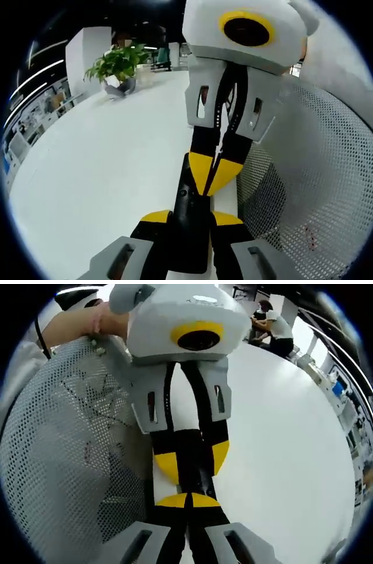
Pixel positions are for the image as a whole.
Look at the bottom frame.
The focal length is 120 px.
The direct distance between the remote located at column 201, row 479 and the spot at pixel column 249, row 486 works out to 7.5 cm.
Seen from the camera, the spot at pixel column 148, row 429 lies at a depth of 10.3 cm.
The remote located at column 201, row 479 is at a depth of 13.1 cm.
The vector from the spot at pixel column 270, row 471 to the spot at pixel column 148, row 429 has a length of 18.7 cm.
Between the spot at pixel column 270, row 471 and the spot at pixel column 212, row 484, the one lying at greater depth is the spot at pixel column 270, row 471.
